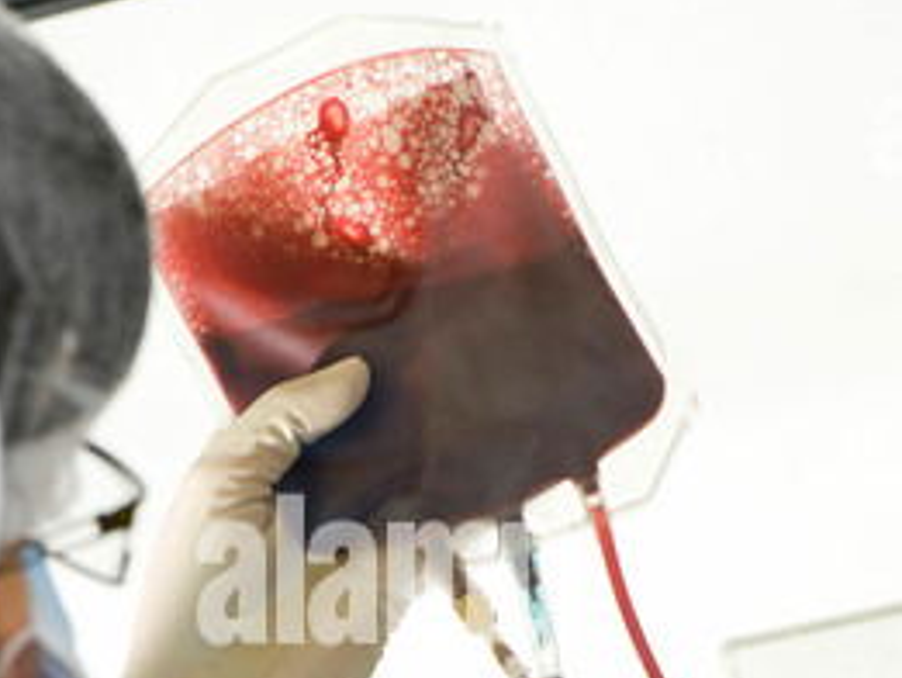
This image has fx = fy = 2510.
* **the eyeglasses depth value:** 0.888 metres
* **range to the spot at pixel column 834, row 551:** 0.971 metres
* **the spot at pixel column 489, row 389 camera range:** 0.984 metres
